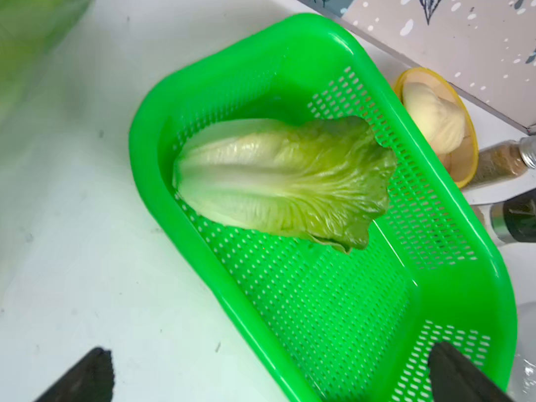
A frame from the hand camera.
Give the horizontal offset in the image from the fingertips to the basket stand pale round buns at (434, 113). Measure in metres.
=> Right: 0.20 m
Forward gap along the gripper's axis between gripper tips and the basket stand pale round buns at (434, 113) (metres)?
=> 0.32 m
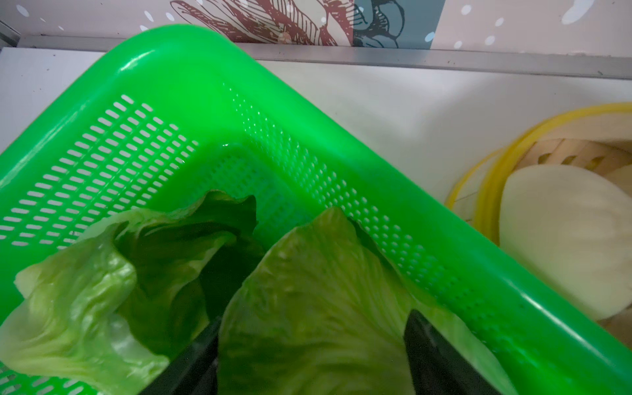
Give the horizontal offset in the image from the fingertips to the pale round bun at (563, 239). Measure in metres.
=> Right: 0.11 m
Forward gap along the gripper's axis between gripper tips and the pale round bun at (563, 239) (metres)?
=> 0.02 m
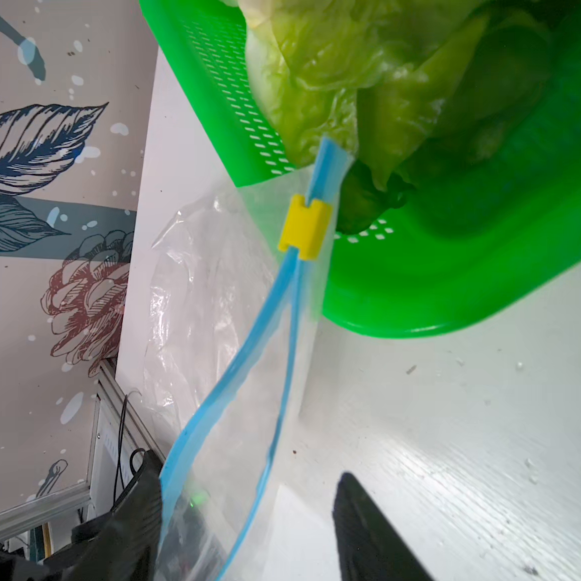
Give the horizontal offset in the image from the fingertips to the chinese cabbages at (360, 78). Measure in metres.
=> Right: 0.04 m
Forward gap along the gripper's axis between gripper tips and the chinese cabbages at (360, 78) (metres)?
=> 0.09 m
